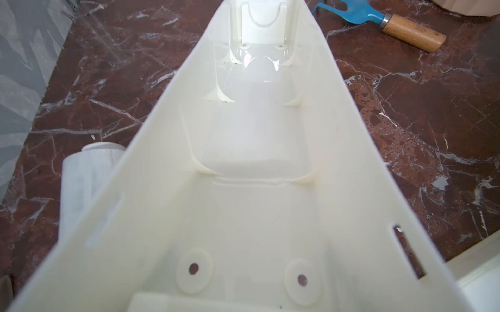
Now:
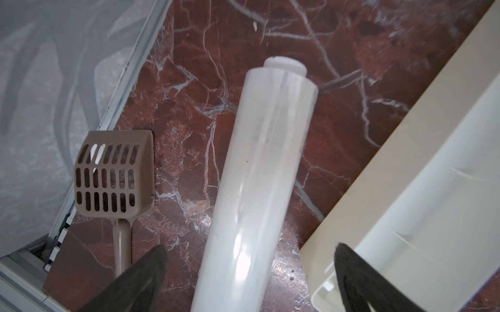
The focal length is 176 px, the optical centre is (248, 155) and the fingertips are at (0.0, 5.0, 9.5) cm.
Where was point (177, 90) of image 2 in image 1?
[33, 219]
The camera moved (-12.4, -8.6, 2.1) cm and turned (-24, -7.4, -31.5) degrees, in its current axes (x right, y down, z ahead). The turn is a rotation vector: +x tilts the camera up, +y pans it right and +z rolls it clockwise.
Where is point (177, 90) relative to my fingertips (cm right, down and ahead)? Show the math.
Same point in image 1: (33, 219)
Lens distortion: small
Corrected for the turn = (33, 219) rotated by (24, 7.4, 31.5) degrees = (87, 37)
Parallax in x = 87 − 177 = -90 px
Pixels from centre = 87 − 248 = -161 px
Depth = (focal length × move right − pixels from centre × move ahead) / parallax = (176 × (-12.4) − (-161) × 2.1) / (-90) = (-2182.4 − (-338.1)) / (-90) = -1844.3 / (-90) = 20.5 cm
Right of the camera ≈ -8.3 cm
Down from the camera ≈ -7.0 cm
Offset = (right, down, depth) − fingertips = (-8.3, -7.0, 20.5) − (0.0, 5.0, 9.5) = (-8.3, -12.0, 11.0) cm
Would closing now pinch that exact spot? no
